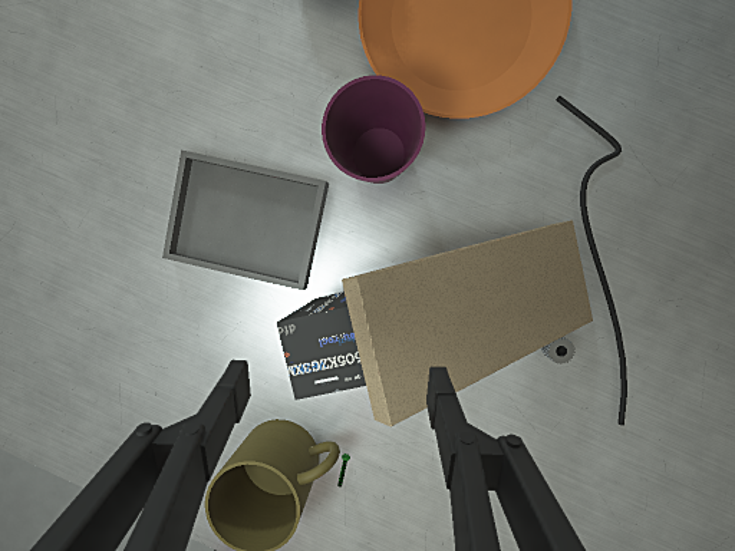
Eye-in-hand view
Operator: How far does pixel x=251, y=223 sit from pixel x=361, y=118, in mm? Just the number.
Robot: 154
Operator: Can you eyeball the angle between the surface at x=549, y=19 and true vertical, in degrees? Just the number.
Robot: 66
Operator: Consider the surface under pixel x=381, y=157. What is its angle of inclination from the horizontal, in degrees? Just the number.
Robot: 0
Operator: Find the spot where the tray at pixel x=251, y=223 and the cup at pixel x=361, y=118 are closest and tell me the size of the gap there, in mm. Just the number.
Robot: 27
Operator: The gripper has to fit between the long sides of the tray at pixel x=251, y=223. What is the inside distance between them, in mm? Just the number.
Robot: 100
